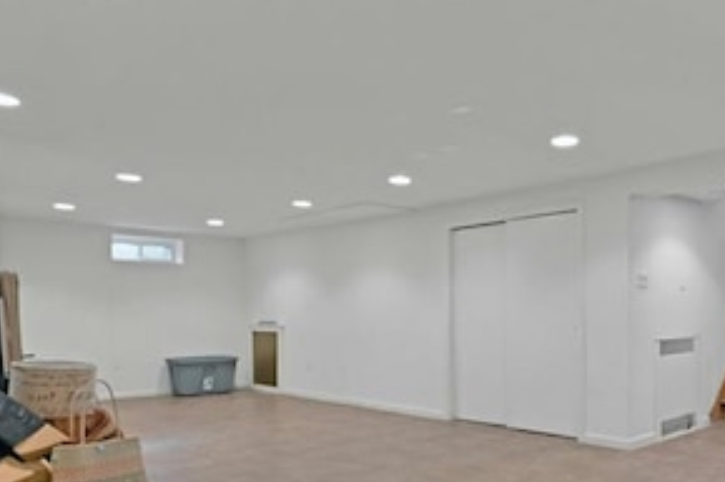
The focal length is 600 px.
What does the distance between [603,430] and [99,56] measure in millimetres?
4428

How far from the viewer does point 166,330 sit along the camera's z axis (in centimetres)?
998

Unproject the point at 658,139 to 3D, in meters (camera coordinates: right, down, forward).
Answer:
(2.15, -0.73, 4.08)

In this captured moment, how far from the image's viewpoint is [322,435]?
6.08 m

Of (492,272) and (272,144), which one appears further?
(492,272)

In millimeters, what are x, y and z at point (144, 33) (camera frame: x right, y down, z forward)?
(-887, -880, 3140)

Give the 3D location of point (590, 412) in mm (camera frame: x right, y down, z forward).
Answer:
(2093, 1569, 5014)

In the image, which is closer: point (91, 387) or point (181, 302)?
point (91, 387)

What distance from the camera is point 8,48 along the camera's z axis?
346 cm

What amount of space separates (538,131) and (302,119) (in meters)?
1.56

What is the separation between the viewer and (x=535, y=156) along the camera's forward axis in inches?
187

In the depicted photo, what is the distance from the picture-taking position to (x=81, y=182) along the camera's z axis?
6577mm

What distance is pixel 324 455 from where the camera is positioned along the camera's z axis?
16.9ft

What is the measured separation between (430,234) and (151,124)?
11.3 feet

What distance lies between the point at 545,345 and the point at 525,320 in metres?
0.36

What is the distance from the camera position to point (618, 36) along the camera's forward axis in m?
2.67

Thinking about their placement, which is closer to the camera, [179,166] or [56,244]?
[179,166]

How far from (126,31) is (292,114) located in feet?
3.85

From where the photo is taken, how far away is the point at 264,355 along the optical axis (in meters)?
10.1

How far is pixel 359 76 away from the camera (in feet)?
11.2

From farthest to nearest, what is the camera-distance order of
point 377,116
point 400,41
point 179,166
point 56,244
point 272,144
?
point 56,244 > point 179,166 > point 272,144 > point 377,116 > point 400,41

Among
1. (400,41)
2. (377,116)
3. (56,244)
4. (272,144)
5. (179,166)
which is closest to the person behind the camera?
(400,41)

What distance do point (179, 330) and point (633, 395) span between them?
729 cm
